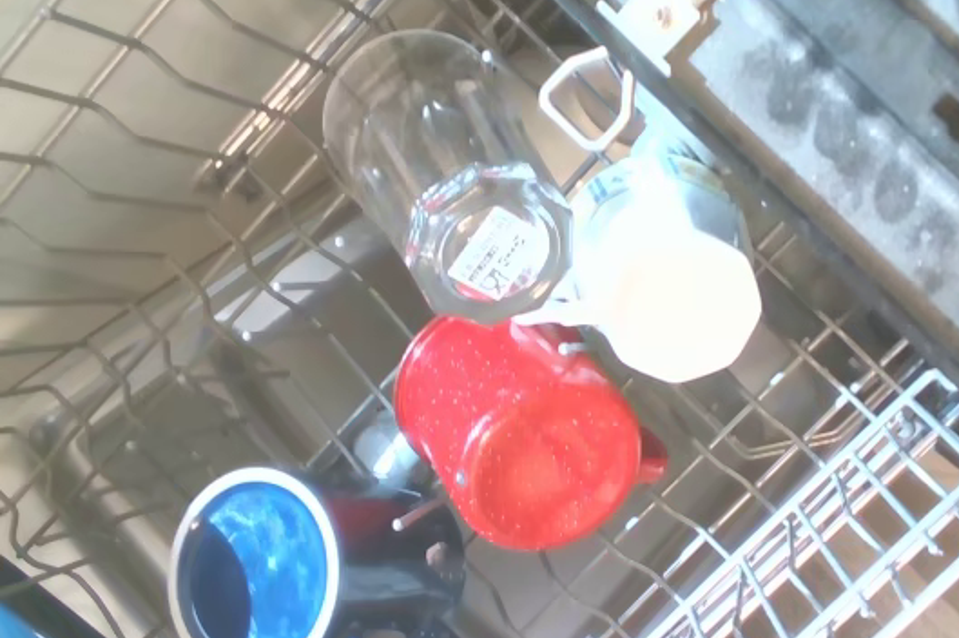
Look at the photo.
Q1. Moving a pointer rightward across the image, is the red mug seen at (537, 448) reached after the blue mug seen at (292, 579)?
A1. yes

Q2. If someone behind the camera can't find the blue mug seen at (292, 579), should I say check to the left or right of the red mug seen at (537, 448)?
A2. left

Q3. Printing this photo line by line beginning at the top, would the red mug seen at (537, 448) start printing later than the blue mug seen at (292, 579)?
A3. no

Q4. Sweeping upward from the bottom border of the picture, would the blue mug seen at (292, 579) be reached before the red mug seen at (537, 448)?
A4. yes

